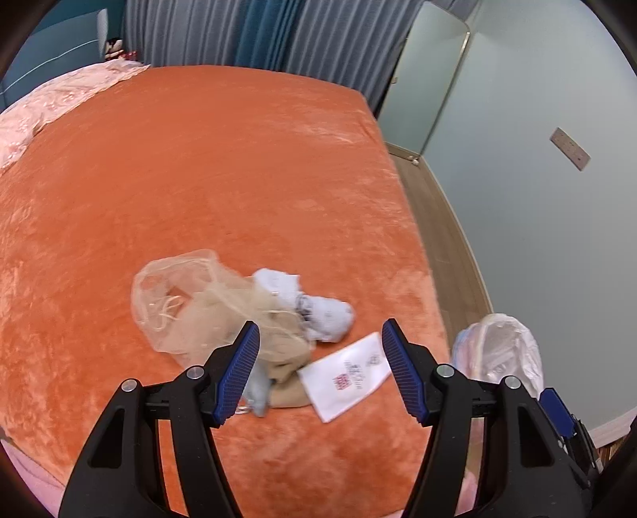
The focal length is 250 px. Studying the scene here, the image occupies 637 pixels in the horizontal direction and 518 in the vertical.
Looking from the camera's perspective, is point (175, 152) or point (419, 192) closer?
point (175, 152)

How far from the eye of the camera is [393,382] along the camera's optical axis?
0.899 feet

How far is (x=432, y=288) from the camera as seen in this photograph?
408mm

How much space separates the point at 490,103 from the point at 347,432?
1811mm

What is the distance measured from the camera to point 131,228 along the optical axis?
30.6cm

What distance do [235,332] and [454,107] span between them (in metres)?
2.076

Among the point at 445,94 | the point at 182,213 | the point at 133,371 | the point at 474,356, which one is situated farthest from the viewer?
the point at 445,94

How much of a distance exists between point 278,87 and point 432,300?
1.018 meters

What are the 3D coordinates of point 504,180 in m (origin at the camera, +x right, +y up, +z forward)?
(1.017, 0.433, 1.009)

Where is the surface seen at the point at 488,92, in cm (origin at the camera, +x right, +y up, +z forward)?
(112.6, 110.6, 104.3)

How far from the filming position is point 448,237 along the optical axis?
1.373m

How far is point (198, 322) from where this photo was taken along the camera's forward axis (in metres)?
0.211

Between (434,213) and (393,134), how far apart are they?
855mm

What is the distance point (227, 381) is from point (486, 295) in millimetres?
1364

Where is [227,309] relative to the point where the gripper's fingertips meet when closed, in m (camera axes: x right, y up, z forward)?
(-0.087, -0.013, 0.089)

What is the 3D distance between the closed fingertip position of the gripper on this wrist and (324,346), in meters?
0.172

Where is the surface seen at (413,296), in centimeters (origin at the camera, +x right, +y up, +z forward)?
(15.2, -6.0, 37.1)

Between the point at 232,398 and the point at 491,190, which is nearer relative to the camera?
the point at 232,398

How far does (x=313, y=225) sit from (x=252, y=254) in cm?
11.8

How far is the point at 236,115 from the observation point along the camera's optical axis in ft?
1.984

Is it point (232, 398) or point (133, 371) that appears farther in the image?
point (133, 371)

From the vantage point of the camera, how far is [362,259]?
1.273 feet

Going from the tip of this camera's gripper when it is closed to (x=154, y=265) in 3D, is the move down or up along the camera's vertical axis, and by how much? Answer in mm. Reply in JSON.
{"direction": "up", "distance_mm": 28}

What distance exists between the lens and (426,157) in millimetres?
1816

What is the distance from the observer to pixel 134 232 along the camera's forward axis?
11.95 inches

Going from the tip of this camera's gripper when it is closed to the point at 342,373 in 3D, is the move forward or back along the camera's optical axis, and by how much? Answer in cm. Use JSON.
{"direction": "forward", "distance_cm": 11.8}

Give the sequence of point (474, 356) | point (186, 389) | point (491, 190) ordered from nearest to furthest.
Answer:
point (186, 389) < point (474, 356) < point (491, 190)
